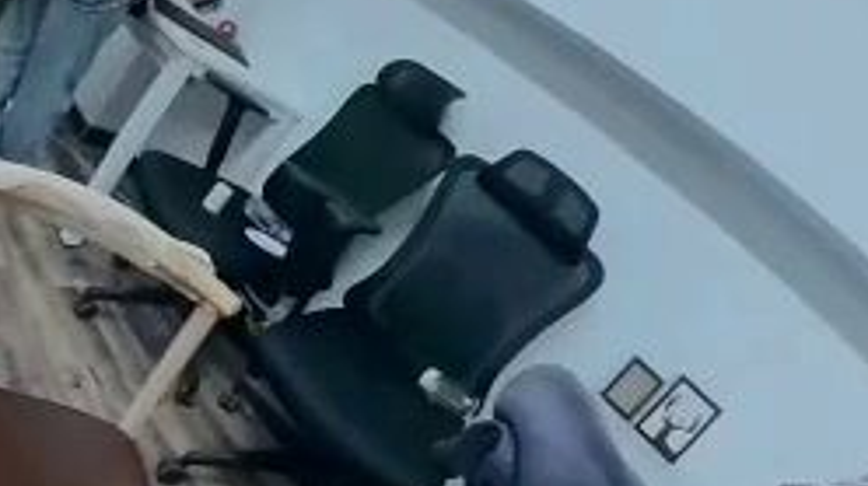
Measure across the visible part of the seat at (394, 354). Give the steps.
Actual span ~ 106.7 cm
Endpoints: (297, 481), (545, 160)
Span in pixels = sqrt((545 - 297)**2 + (481 - 160)**2) = 406 px
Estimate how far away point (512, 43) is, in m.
1.609
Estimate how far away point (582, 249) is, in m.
1.339
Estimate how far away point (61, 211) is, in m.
0.495
